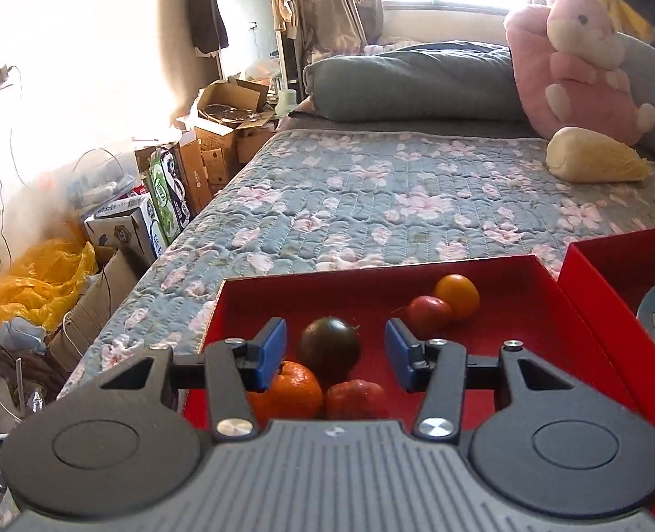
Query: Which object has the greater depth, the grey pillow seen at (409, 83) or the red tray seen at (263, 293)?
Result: The grey pillow
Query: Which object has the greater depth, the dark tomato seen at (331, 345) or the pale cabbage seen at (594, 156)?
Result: The pale cabbage
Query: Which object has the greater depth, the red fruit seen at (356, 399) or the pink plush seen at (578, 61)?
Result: The pink plush
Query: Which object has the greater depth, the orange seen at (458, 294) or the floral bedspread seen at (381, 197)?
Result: The floral bedspread
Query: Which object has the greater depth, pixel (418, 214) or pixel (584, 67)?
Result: Pixel (584, 67)
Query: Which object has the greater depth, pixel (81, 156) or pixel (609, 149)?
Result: Pixel (81, 156)
